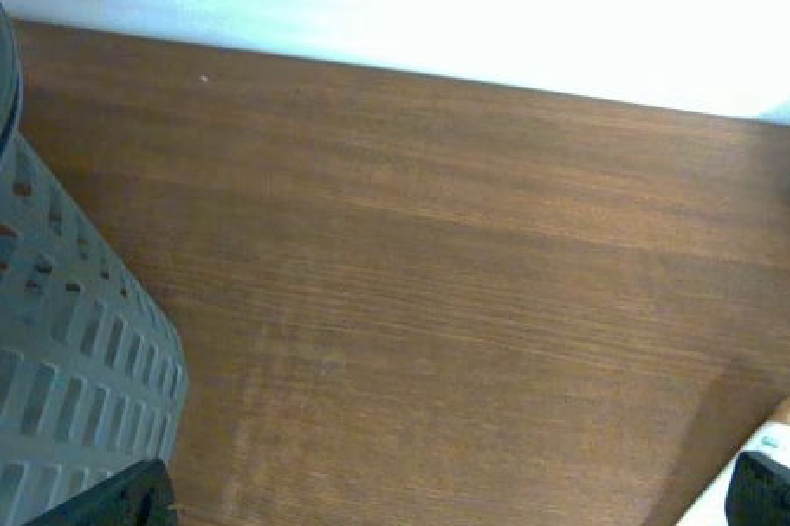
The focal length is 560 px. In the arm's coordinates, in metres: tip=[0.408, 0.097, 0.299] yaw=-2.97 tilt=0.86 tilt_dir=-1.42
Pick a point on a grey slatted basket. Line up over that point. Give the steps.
Grey slatted basket: pixel (44, 367)
Going straight down, the gripper lands at: (436, 518)
Error right in the image ≈ -0.159 m
Error up in the image ≈ 0.049 m
Image right, in the arm's axes = (cos(yaw), sin(yaw)) = (cos(-2.97), sin(-2.97)) = (-0.985, -0.171)
Image up, in the arm's axes = (-sin(yaw), cos(yaw)) = (0.171, -0.985)
Move = error right × image right + error up × image up = -0.159 × (-0.985, -0.171) + 0.049 × (0.171, -0.985) = (0.165, -0.021) m
Target = tip + move = (0.408, 0.097) + (0.165, -0.021) = (0.573, 0.076) m
Length of the move = √(0.165² + (-0.021)²) = 0.166 m
Lined up before the move (within 0.02 m)? 0.166 ≥ 0.02, so no
